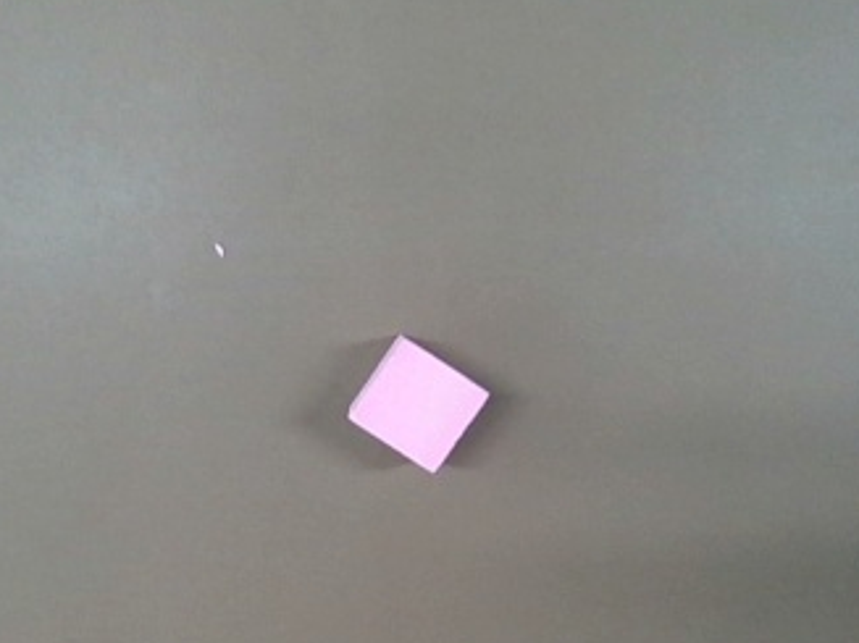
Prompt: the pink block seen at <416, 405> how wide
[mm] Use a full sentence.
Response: A gripper closing on the pink block seen at <416, 405> needs an opening of about 63 mm.

